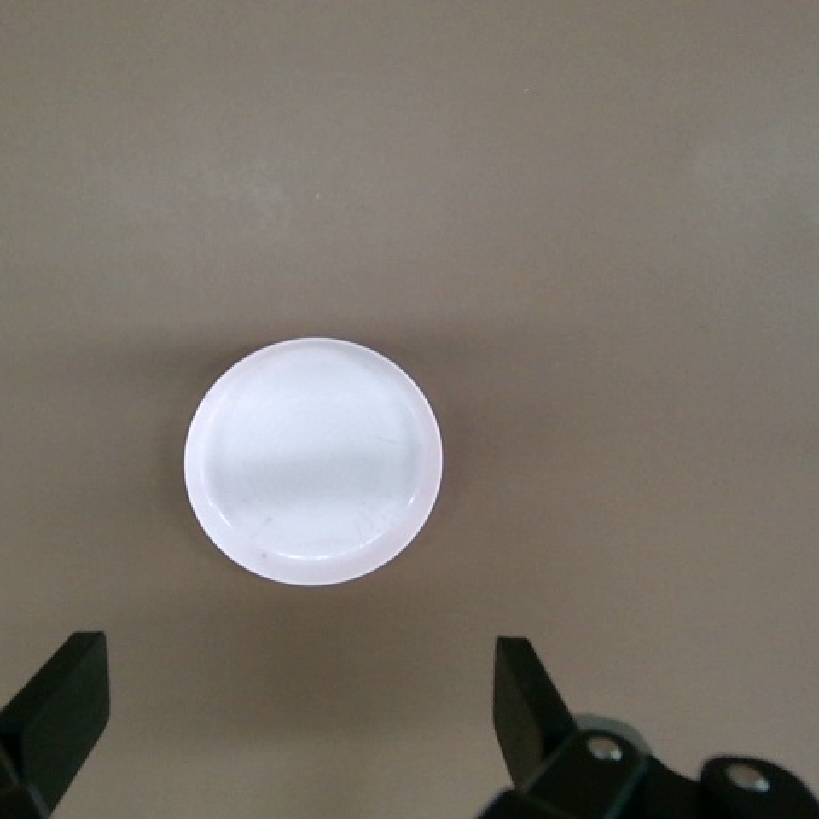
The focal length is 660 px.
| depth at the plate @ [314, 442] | 0.486 m |
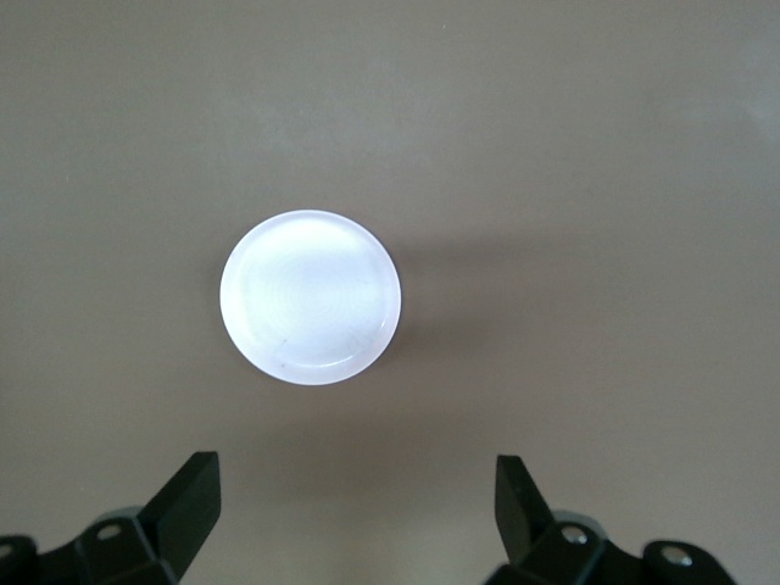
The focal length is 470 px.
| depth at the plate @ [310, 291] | 0.501 m |
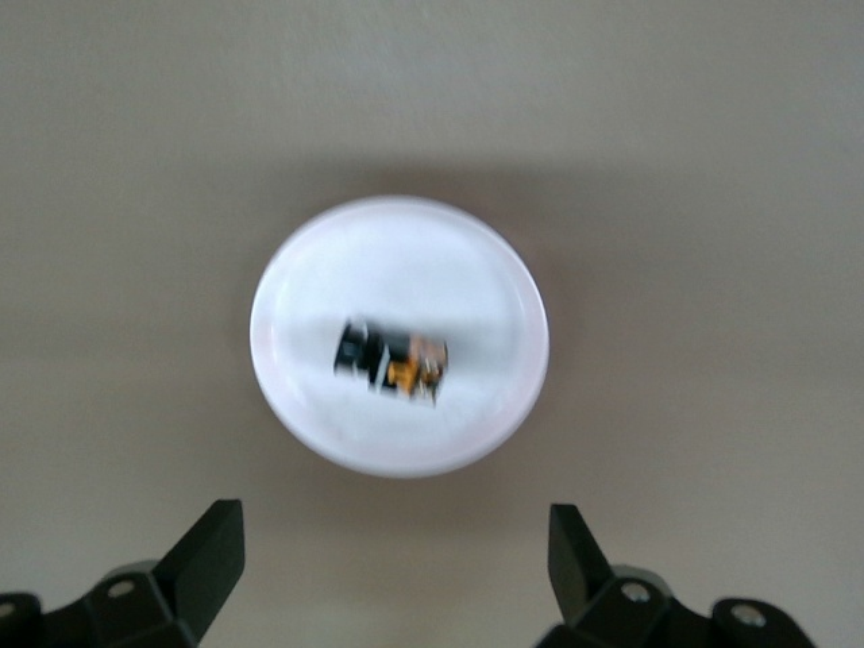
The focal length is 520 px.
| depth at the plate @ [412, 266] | 0.324 m |
